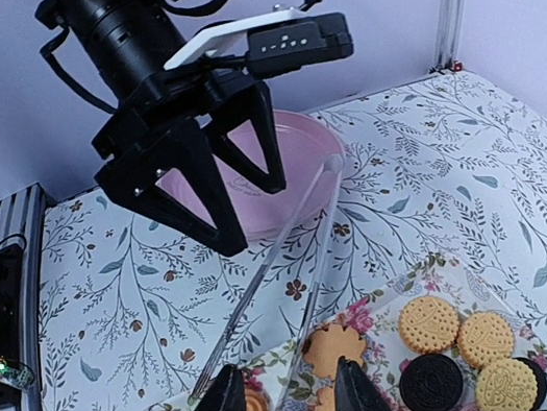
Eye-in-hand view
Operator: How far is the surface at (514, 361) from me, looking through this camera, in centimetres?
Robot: 19.6 centimeters.
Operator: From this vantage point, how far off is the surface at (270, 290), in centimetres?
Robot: 29.4 centimeters.
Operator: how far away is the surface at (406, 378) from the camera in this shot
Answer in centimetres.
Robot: 21.5 centimeters.
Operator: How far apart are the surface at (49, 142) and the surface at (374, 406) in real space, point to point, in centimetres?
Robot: 49.8 centimeters.
